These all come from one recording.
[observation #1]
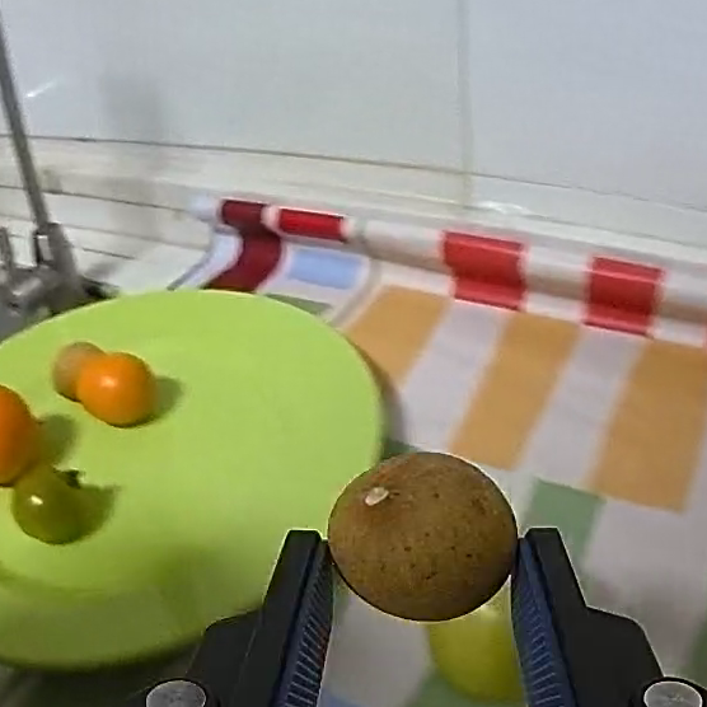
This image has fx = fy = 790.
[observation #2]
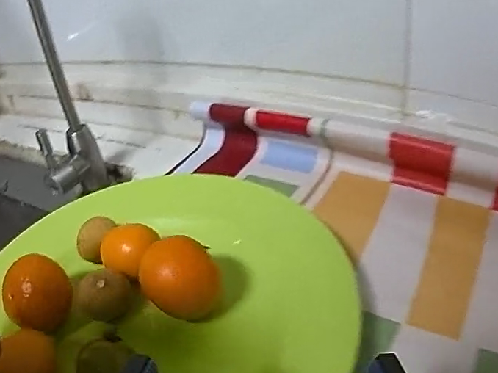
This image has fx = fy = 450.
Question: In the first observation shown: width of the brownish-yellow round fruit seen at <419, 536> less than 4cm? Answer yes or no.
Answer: yes

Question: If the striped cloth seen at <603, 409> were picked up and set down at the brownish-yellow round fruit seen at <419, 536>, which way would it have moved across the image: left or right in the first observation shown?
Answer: left

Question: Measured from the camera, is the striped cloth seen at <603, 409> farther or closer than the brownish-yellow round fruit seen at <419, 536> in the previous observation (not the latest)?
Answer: farther

